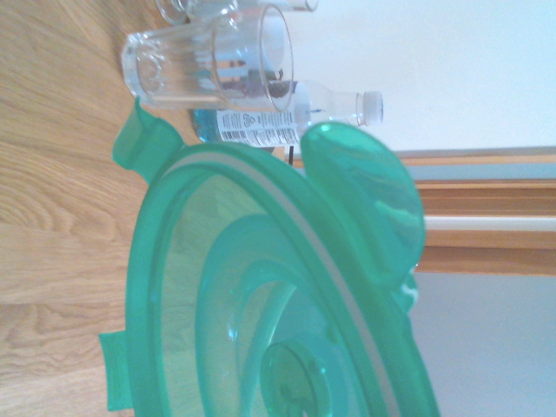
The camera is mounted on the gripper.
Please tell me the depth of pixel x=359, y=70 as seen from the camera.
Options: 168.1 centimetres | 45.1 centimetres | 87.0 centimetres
87.0 centimetres
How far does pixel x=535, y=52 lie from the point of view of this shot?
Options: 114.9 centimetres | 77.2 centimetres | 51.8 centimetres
77.2 centimetres
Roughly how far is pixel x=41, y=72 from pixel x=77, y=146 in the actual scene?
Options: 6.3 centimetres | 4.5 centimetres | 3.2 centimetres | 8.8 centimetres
6.3 centimetres
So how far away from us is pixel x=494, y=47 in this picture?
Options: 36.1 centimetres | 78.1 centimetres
78.1 centimetres
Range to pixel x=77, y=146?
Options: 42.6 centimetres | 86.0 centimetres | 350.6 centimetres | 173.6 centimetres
42.6 centimetres
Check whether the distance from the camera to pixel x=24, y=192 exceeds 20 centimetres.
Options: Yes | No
Yes
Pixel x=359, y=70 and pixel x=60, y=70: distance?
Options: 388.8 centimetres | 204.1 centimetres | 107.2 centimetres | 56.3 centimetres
56.3 centimetres
